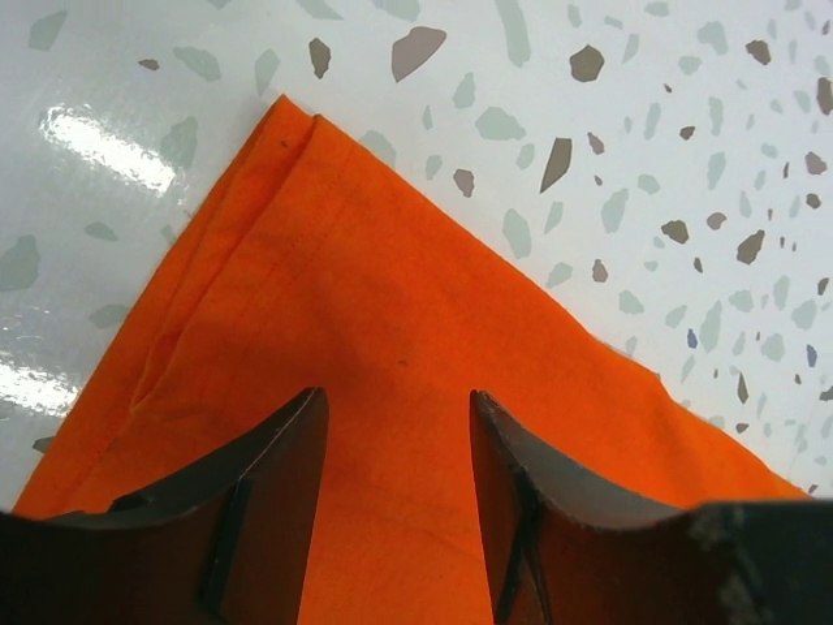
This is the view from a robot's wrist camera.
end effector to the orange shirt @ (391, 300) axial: 5cm.
